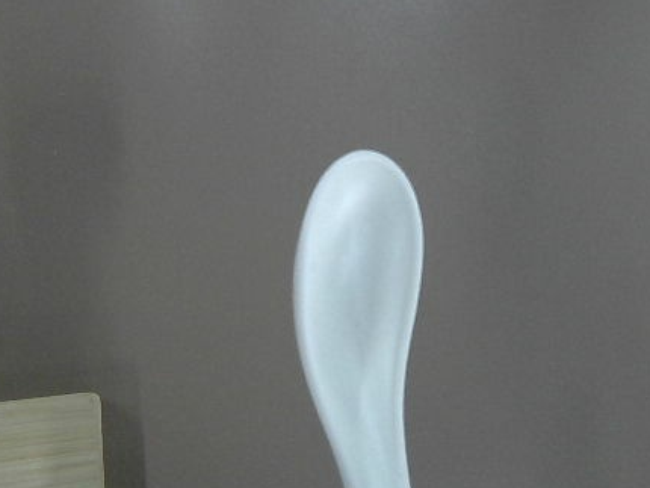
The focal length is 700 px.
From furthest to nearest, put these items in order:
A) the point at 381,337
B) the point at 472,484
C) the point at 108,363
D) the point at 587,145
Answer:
1. the point at 587,145
2. the point at 472,484
3. the point at 108,363
4. the point at 381,337

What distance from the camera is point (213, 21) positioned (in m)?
0.301

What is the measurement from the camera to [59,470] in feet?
0.777

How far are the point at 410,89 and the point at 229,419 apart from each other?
16.3 cm

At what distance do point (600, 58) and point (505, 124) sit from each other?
69 millimetres

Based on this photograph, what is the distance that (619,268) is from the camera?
0.322 m

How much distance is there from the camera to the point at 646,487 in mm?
301

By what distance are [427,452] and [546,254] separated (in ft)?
0.340

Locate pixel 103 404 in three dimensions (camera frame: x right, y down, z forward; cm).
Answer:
(-8.0, 5.8, 25.8)

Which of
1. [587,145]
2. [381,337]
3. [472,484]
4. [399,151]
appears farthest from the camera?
[587,145]

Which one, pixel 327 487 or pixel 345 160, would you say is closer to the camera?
pixel 327 487

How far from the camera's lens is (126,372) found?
262 mm

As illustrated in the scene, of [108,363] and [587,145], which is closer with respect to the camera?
[108,363]

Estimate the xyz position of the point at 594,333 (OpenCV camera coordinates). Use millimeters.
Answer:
(120, 40, 311)

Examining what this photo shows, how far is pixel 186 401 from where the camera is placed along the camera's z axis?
0.265 m

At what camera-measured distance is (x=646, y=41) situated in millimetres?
356

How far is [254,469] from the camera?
0.870ft

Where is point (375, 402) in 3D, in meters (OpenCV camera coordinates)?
(0.013, 0.039, 0.174)

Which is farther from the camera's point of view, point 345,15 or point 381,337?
point 345,15

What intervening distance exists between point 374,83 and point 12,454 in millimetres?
203

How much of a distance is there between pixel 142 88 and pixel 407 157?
11.5cm

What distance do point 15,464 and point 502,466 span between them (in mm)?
183

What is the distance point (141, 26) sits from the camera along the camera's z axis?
293 mm
